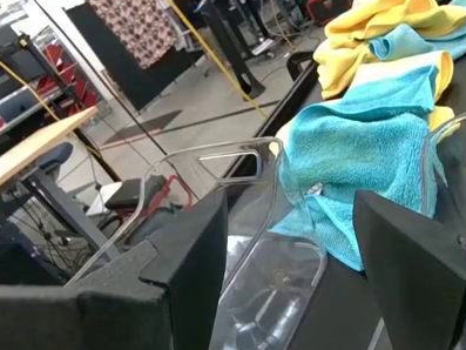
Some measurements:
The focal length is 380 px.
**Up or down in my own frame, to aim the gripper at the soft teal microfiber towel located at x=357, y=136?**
It's down.

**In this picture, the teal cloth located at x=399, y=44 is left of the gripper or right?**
right

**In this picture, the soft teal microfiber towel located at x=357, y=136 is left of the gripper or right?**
right

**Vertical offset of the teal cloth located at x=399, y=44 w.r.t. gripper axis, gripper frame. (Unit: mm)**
About 15mm up.

